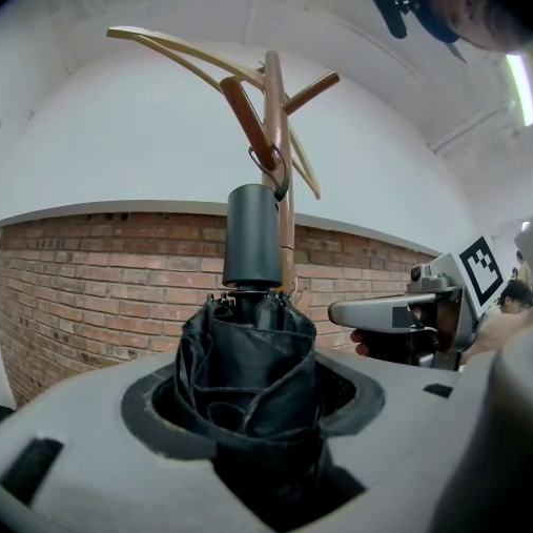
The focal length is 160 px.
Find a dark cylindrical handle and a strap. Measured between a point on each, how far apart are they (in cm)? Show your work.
Dark cylindrical handle: at (253, 237), depth ≈ 9.4 cm
Strap: at (277, 173), depth ≈ 13.9 cm
Difference across the image ≈ 7.6 cm
Depth difference = 13.9 − 9.4 = 4.5 cm
Total distance = √(difference across the image² + depth difference²) = √(7.6² + 4.5²) = 8.8 cm
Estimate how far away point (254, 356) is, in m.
0.068
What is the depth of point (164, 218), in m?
0.534
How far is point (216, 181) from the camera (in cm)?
44.0
